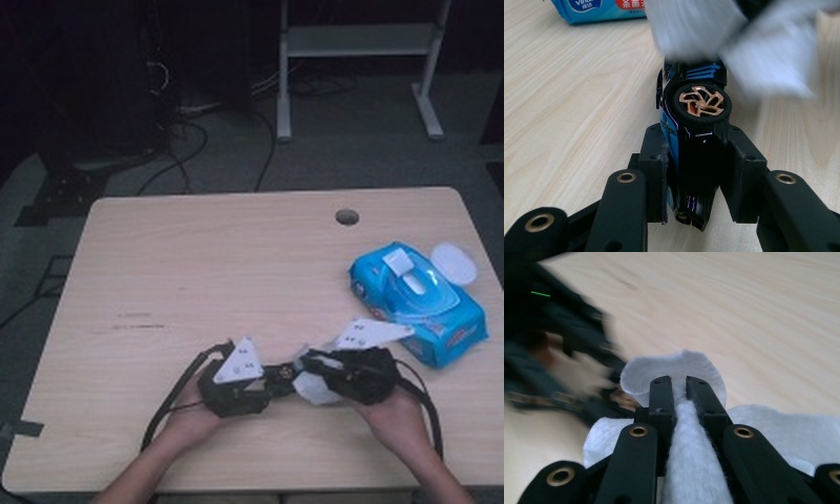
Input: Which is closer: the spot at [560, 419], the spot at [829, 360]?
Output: The spot at [560, 419]
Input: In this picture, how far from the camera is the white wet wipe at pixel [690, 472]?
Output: Approximately 6.3 cm
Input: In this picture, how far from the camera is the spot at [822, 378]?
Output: Approximately 21.5 cm
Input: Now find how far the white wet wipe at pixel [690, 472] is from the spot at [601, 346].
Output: Approximately 10.5 cm
